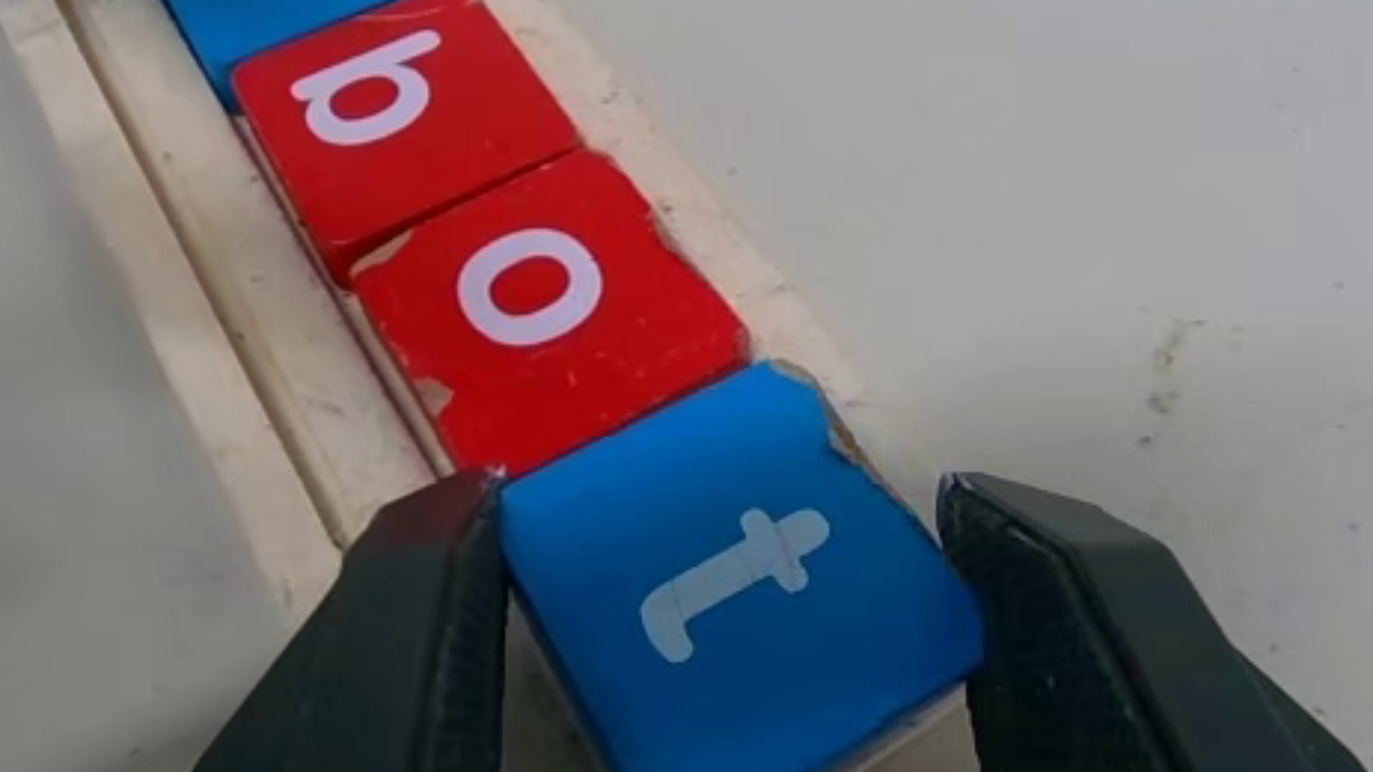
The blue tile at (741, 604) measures 30 millimetres across.
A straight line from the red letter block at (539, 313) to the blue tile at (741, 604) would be 40 millimetres long.
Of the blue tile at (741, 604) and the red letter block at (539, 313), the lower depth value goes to the blue tile.
